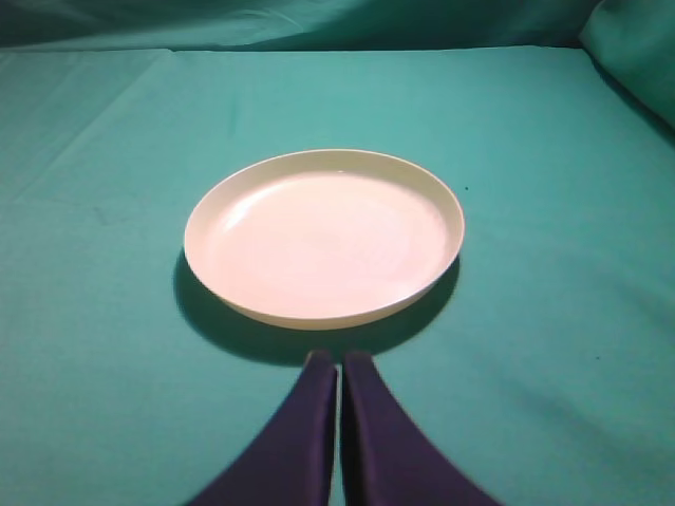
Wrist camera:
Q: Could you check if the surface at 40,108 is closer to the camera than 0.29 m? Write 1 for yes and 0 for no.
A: 0
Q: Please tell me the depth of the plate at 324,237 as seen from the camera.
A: About 0.365 m.
